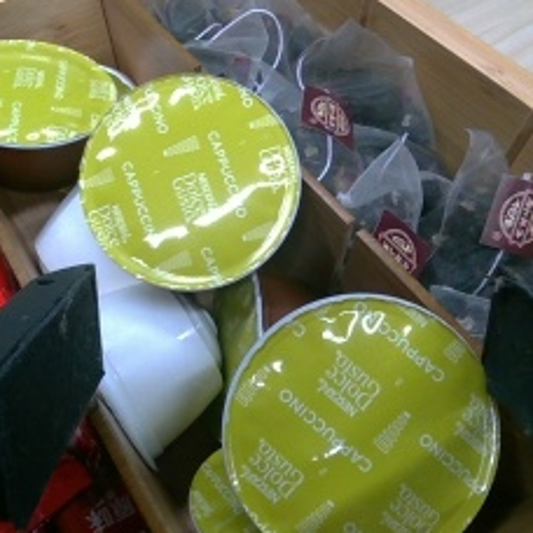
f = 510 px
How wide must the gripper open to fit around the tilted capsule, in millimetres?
53 mm
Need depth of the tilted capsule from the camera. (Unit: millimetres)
123 mm
